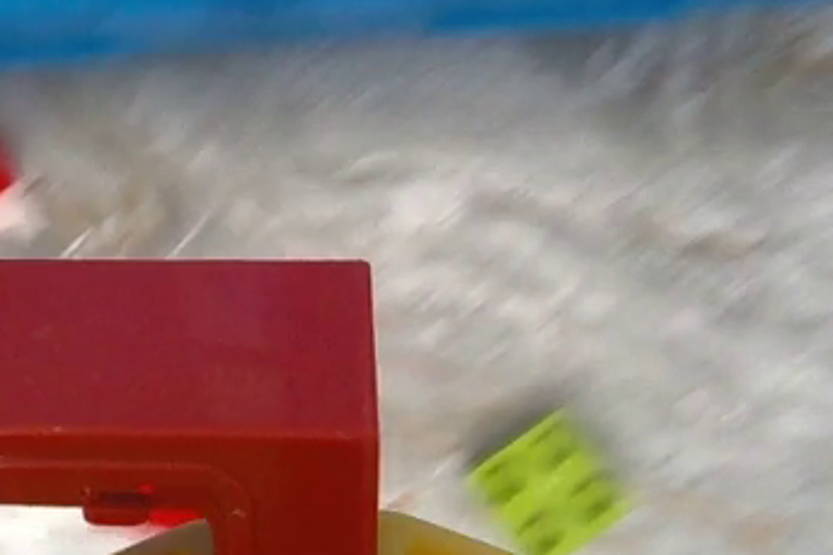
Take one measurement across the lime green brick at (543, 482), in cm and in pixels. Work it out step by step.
Actual size: about 3.1 cm
Edges: (515, 441), (584, 541)
Size in pixels = sqrt((584 - 515)^2 + (541 - 441)^2) = 121 px
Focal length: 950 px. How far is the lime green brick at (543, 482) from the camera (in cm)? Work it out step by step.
Distance from the camera = focal length * actual size / size in pixels = 950 * 3.1 / 121 = 24.3 cm
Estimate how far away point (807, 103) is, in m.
0.271
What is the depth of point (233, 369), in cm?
7.6
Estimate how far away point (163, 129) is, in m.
0.299
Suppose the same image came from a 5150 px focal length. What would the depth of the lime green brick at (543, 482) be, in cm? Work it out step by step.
Distance from the camera = focal length * actual size / size in pixels = 5150 * 3.1 / 121 = 131.9 cm
